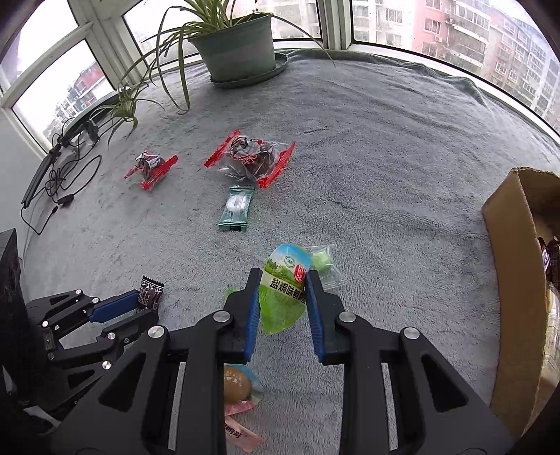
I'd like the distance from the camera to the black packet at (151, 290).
15.9 cm
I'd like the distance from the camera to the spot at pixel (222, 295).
15.7 cm
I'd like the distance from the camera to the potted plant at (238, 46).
24.8 cm
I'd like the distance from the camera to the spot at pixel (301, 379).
11.8 cm
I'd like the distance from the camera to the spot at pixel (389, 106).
23.2 cm
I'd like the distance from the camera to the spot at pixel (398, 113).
22.3 cm
